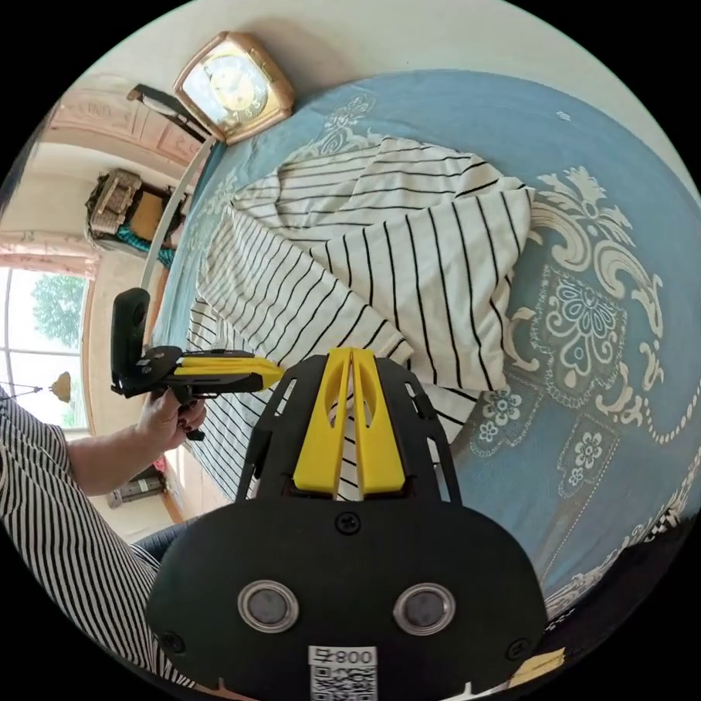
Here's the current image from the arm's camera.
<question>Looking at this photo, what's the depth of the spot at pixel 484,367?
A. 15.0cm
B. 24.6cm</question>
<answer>A</answer>
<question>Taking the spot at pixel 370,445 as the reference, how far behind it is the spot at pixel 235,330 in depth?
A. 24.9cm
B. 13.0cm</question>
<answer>A</answer>
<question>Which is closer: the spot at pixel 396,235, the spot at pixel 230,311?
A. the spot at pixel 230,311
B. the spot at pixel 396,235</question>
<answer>B</answer>
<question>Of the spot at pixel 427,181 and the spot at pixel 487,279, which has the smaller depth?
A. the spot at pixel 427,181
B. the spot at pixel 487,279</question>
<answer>B</answer>
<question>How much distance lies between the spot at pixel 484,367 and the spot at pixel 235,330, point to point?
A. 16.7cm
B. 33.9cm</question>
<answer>B</answer>
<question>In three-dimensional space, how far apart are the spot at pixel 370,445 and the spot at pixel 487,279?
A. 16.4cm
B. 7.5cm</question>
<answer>A</answer>
